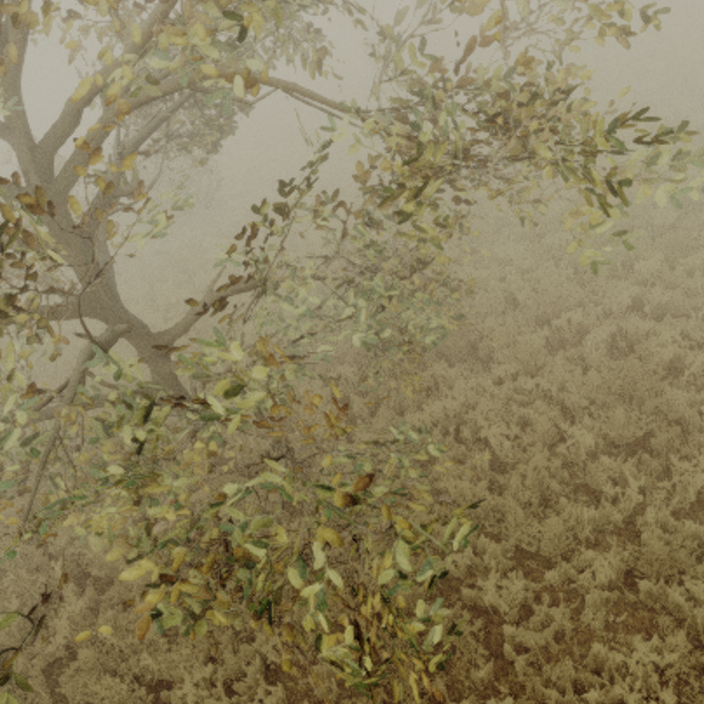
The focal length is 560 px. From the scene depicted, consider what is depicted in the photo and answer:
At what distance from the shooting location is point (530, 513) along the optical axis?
24.1 feet

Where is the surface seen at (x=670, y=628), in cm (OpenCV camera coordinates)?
(322, 276, 594)

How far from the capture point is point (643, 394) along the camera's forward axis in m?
7.96

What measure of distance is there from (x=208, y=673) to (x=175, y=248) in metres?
12.7

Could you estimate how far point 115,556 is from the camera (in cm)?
390

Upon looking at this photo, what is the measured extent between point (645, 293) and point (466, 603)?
6140 mm

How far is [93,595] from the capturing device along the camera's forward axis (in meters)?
7.89

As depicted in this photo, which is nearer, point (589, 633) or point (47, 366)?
point (589, 633)

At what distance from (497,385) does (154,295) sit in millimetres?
10432

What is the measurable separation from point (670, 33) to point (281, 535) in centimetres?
2532

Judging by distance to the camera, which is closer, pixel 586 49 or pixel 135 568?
pixel 135 568

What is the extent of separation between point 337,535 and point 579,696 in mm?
4150

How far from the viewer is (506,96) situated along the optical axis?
5130mm

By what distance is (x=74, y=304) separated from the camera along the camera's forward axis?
6515 millimetres

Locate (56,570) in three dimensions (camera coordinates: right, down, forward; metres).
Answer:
(-4.13, 3.01, 8.03)

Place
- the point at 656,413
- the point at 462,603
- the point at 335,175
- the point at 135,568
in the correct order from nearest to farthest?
the point at 135,568, the point at 462,603, the point at 656,413, the point at 335,175

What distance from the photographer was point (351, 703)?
5.92 m

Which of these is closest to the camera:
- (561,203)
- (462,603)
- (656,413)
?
(462,603)

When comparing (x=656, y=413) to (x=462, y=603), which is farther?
(x=656, y=413)

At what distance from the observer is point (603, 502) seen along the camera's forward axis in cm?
697

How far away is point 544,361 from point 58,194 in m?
7.36

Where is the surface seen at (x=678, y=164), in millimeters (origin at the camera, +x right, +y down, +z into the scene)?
(2589, -1501, 4335)

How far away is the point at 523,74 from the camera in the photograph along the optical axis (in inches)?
195
